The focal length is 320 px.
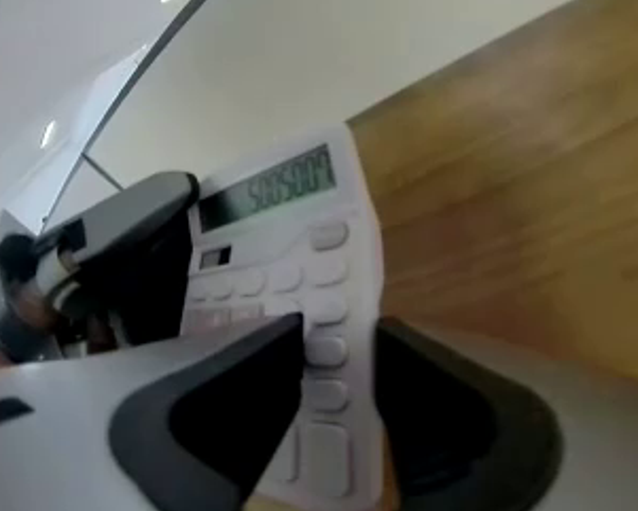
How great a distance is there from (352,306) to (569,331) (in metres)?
0.108

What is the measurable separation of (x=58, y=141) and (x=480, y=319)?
20.827 feet

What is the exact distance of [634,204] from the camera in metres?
0.126

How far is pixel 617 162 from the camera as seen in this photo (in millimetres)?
140

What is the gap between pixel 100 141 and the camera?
600 millimetres

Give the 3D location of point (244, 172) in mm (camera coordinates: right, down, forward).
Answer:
(-36, -38, 148)

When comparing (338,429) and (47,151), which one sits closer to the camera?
(338,429)

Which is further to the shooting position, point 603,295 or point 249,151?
point 249,151

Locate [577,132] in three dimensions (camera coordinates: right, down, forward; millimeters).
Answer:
(177, -73, 167)

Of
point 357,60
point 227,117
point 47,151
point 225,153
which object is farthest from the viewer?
point 47,151

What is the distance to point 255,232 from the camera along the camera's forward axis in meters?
0.142

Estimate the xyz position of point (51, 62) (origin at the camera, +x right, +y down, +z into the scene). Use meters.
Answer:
(-3.669, -2.253, 3.081)

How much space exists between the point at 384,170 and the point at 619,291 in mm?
222

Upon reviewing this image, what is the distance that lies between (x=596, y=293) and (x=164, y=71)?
57.6cm

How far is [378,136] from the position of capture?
339 mm

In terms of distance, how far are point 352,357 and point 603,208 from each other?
6.15 inches

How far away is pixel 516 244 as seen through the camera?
0.564ft

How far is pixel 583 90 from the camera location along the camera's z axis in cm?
17.4

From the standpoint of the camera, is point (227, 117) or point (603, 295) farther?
point (227, 117)

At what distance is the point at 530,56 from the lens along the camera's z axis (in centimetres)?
22.9

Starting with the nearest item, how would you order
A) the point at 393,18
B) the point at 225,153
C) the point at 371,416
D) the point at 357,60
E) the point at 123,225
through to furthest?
the point at 371,416 → the point at 123,225 → the point at 393,18 → the point at 357,60 → the point at 225,153

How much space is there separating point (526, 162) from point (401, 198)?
0.105 meters

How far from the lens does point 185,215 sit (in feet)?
0.582
